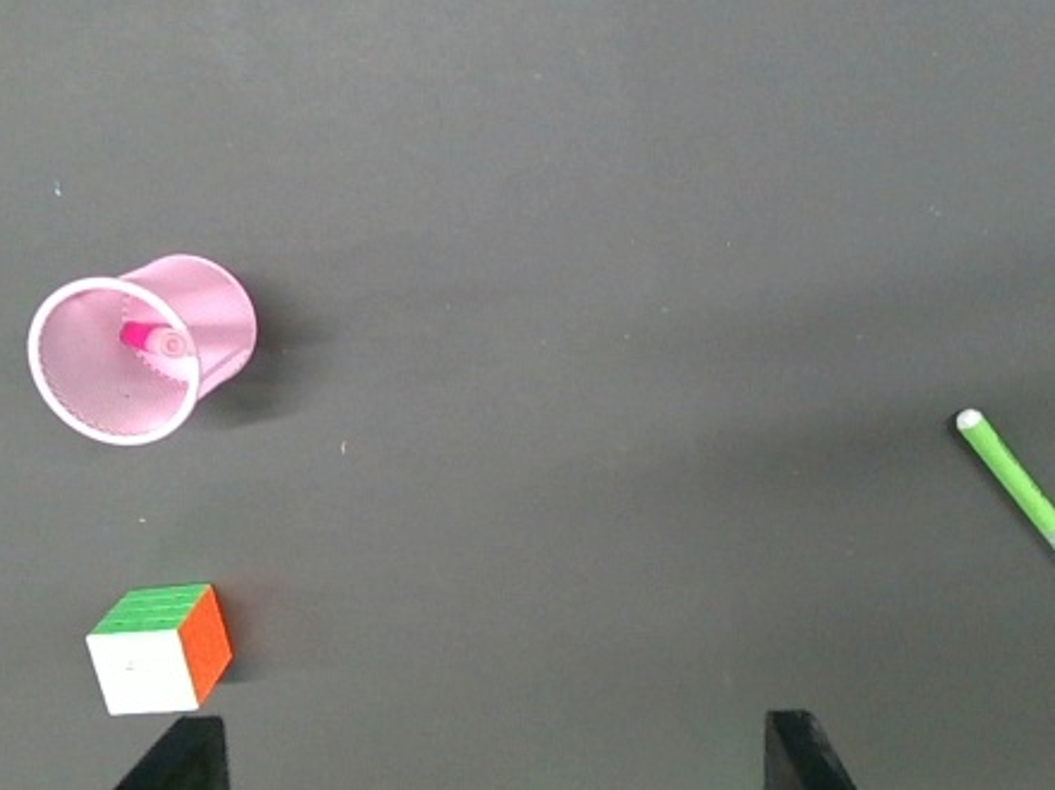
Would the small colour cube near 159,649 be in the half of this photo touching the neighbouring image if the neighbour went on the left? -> yes
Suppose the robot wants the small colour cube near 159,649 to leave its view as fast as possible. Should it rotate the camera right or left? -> right
